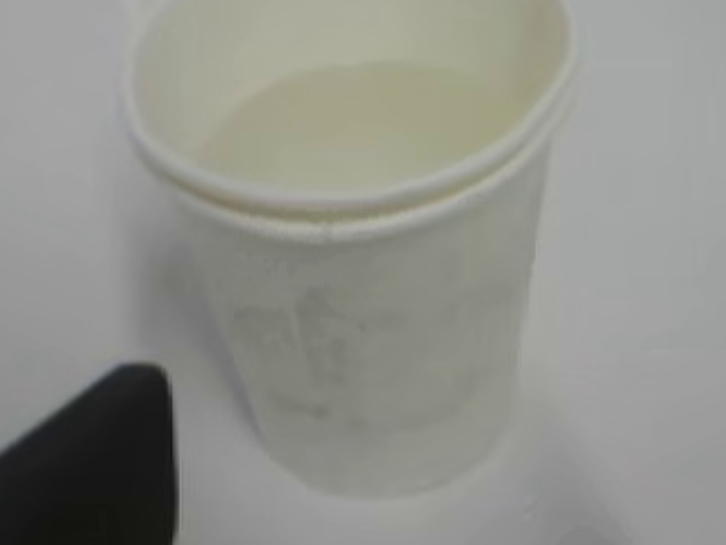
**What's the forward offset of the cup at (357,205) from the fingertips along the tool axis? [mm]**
About 26 millimeters.

